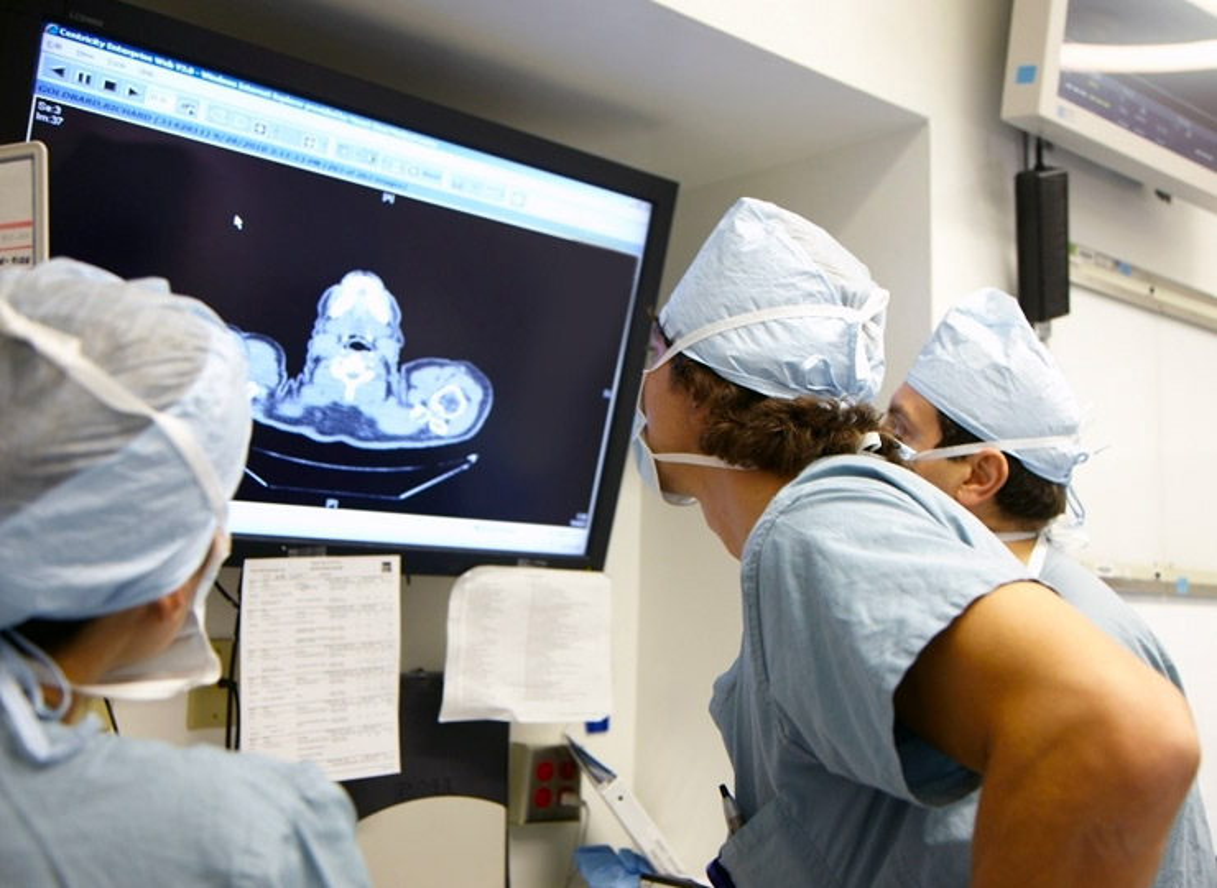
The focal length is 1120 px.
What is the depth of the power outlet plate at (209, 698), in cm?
163.7
